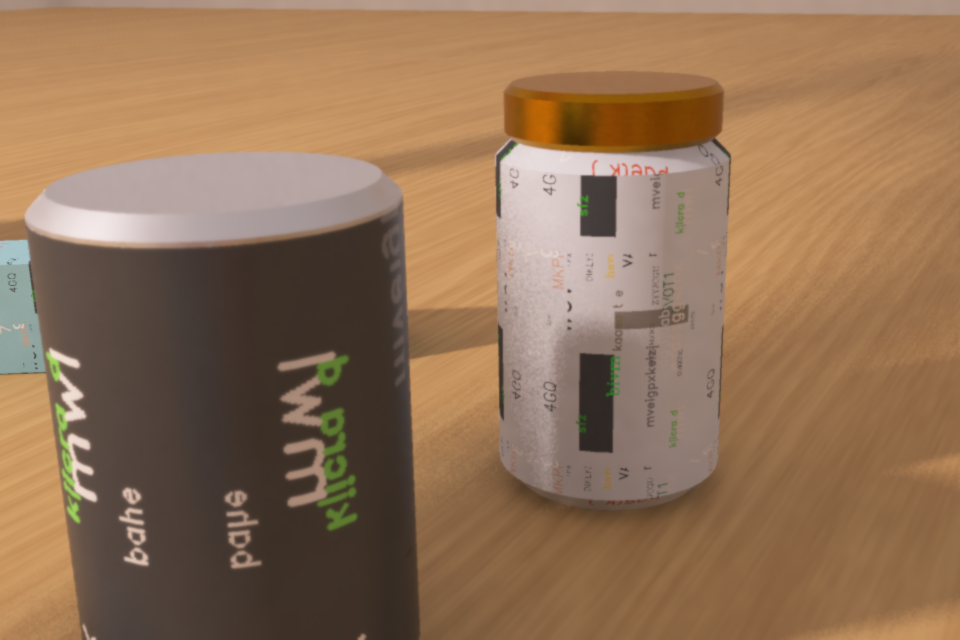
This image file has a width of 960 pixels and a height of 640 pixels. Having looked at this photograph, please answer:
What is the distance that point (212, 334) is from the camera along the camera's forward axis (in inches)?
8.28

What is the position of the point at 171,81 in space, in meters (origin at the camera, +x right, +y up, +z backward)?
(-0.382, 0.295, -1.473)

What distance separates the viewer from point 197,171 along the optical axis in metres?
0.248

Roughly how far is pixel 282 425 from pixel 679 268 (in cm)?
13.4

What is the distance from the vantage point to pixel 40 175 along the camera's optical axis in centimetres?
86.7

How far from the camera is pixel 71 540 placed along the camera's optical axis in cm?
24.2

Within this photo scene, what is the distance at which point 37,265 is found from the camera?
0.730ft

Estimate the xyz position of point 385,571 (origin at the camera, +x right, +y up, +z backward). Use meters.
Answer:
(-0.019, -0.052, -0.244)

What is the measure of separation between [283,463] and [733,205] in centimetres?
54.5

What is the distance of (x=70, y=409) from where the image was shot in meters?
0.225

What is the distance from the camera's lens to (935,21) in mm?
2233

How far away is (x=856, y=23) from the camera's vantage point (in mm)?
2223

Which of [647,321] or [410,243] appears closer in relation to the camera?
[647,321]

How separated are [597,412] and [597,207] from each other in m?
0.057

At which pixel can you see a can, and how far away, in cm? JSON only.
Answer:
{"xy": [231, 396], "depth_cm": 21.4}

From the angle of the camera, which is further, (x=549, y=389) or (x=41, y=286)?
(x=549, y=389)

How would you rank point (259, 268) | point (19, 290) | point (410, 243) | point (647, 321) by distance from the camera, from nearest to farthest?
point (259, 268) → point (647, 321) → point (19, 290) → point (410, 243)

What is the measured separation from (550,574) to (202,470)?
0.117m
